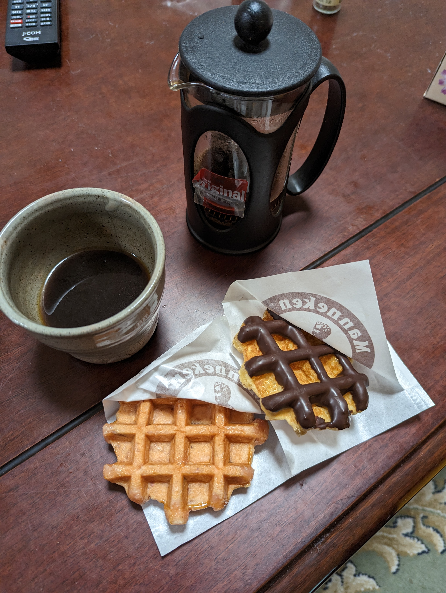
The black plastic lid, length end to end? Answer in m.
around 0.074 m
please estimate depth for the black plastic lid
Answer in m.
Somewhere near 0.291 m.
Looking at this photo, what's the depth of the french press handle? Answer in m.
Approximately 0.373 m.
